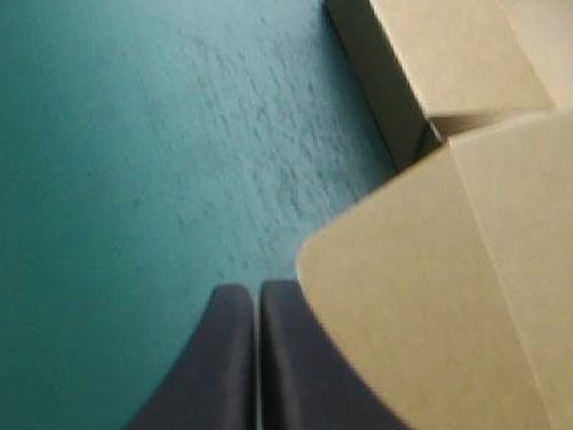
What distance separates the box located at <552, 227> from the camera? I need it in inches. Roughly 15.4 in
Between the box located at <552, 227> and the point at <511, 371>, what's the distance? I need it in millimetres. Roughly 76 mm
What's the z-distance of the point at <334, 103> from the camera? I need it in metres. Roughly 0.521 m
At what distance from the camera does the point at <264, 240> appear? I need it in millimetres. Roughly 480 mm
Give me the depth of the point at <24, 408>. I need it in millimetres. Roughly 446 mm
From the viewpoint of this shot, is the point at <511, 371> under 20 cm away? No
